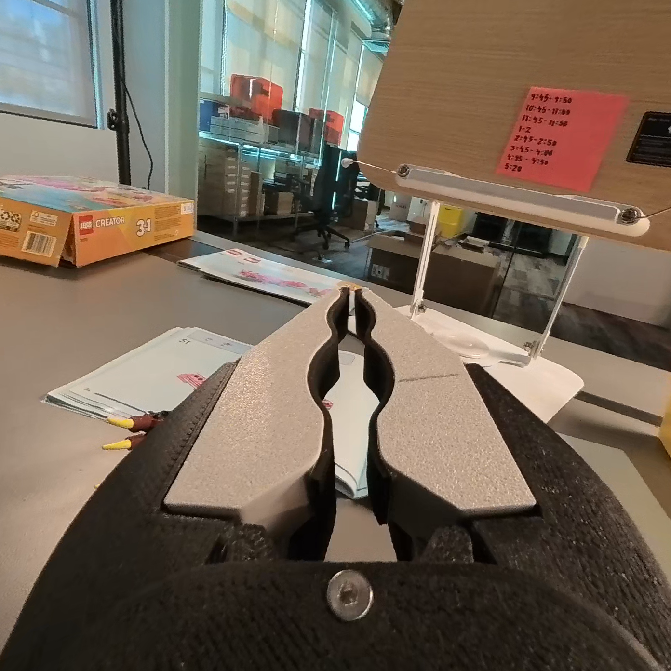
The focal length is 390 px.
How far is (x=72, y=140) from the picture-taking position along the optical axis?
2.904 metres

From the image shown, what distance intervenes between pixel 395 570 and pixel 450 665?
0.037 feet

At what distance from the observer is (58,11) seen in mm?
2646

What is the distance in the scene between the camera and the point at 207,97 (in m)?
3.498

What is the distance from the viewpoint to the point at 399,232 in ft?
11.872

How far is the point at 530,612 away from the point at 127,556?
5.7 cm

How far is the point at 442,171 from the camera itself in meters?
0.350

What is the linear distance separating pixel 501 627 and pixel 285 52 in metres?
5.924

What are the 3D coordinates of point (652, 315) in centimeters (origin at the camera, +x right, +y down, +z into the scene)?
(285.1, -20.3, 332.5)

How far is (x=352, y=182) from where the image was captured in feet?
12.787

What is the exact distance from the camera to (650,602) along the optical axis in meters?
0.052

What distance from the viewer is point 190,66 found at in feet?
10.442

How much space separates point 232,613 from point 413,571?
2.4 cm

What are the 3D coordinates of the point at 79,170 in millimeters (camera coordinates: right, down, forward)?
(-1931, -1279, 3015)

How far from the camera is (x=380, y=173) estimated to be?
1.303 ft

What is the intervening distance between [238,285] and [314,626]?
0.464m

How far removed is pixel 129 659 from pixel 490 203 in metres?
0.359

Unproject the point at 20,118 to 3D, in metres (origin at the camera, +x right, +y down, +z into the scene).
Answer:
(-2.042, -1.433, 2.595)
